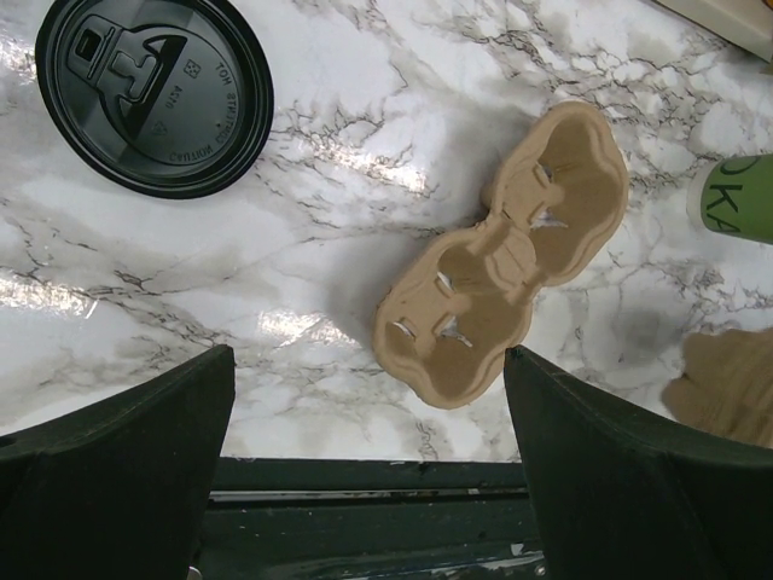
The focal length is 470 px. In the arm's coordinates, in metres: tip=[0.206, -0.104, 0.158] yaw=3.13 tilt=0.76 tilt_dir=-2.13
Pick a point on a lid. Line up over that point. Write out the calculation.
Lid: pixel (157, 90)
Where the gripper would land: (266, 274)
Offset right in the image ~ -0.049 m
Offset up in the image ~ 0.092 m
Image right, in the arm's axes = (cos(yaw), sin(yaw)) = (cos(3.13), sin(3.13)) = (-1.000, 0.012)
Image up, in the arm's axes = (-sin(yaw), cos(yaw)) = (-0.012, -1.000)
Move = offset right * image right + offset up * image up = -0.049 * (-1.000, 0.012) + 0.092 * (-0.012, -1.000) = (0.048, -0.093) m
New position = tip + move = (0.206, -0.104) + (0.048, -0.093) = (0.254, -0.197) m
Distance to move = sqrt(0.048**2 + (-0.093)**2) = 0.105 m
Lined up before moving (within 0.02 m)? 0.105 >= 0.02, so no
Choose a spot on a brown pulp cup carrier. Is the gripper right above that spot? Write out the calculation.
Brown pulp cup carrier: pixel (449, 320)
Where the gripper would land: (266, 274)
Offset right in the image ~ 0.127 m
Offset up in the image ~ -0.045 m
Image right, in the arm's axes = (cos(yaw), sin(yaw)) = (cos(3.13), sin(3.13)) = (-1.000, 0.012)
Image up, in the arm's axes = (-sin(yaw), cos(yaw)) = (-0.012, -1.000)
Move = offset right * image right + offset up * image up = 0.127 * (-1.000, 0.012) + (-0.045) * (-0.012, -1.000) = (-0.126, 0.047) m
New position = tip + move = (0.206, -0.104) + (-0.126, 0.047) = (0.080, -0.057) m
Distance to move = sqrt((-0.126)**2 + 0.047**2) = 0.134 m
Lined up (within 0.02 m)? 0.134 >= 0.02, so no
